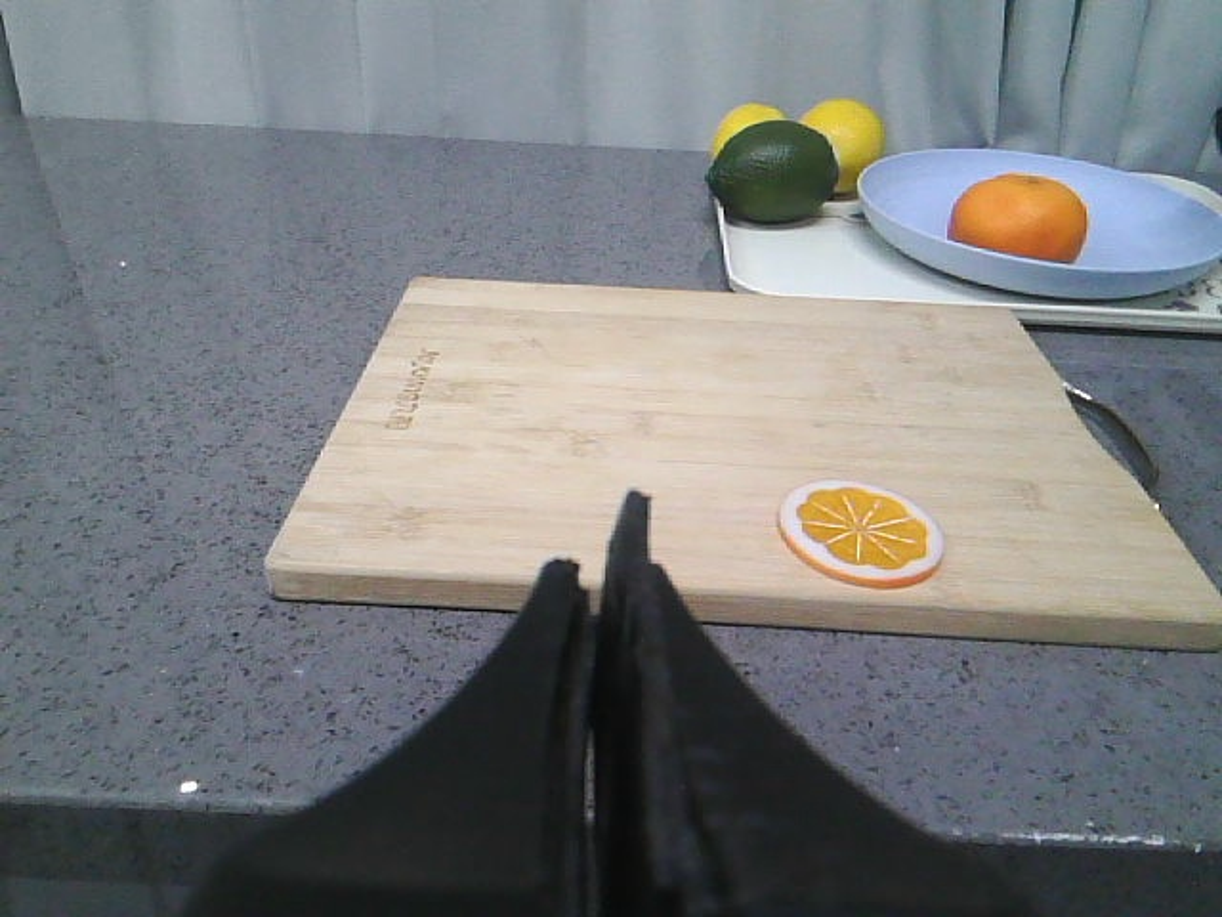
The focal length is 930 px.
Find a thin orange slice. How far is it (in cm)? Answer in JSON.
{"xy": [854, 530], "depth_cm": 33.9}
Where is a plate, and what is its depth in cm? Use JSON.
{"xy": [1152, 239], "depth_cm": 62.5}
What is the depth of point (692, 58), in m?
0.767
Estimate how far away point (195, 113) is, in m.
0.796
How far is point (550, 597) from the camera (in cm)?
10.9
